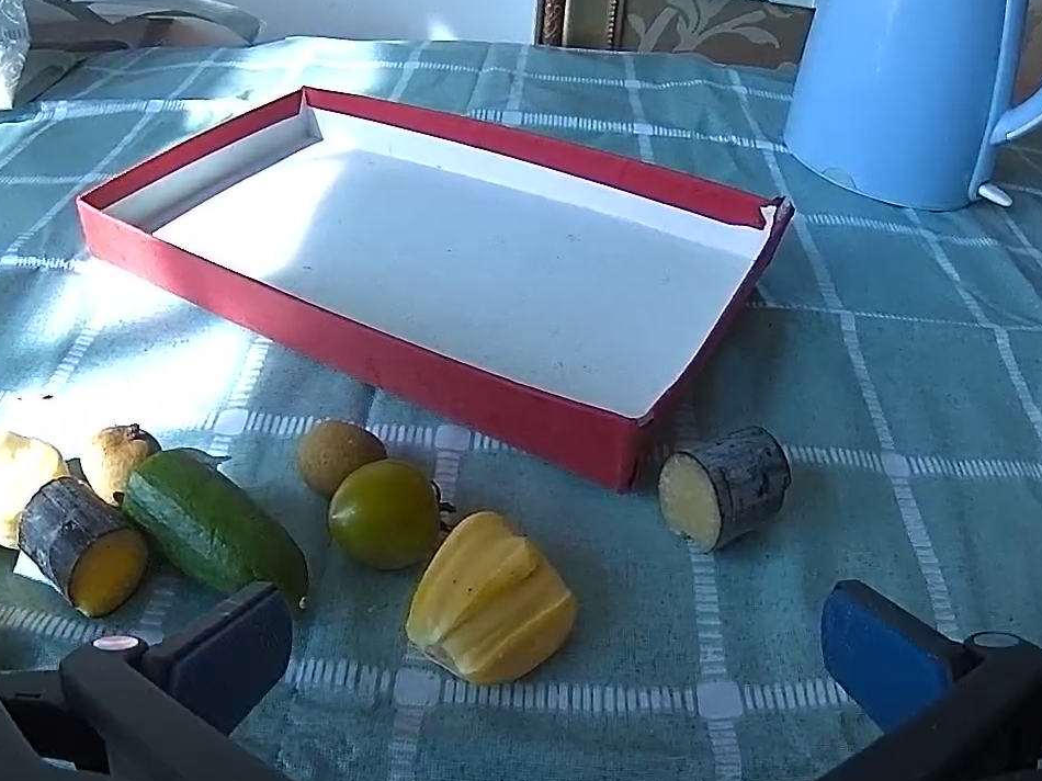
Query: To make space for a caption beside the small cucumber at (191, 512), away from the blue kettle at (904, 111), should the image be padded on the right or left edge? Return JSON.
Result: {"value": "left"}
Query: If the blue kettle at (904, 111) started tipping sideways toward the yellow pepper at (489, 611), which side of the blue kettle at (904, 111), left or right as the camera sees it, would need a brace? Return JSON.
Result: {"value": "left"}
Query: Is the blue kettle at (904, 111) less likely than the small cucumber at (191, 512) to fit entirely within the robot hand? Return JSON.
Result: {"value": "yes"}
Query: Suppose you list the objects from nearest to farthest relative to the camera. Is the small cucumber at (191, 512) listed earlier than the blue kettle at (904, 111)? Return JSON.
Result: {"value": "yes"}
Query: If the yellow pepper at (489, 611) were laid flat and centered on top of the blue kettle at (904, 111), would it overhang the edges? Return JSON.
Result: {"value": "no"}
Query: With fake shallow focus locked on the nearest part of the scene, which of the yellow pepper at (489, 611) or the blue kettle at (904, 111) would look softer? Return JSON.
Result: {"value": "the blue kettle"}
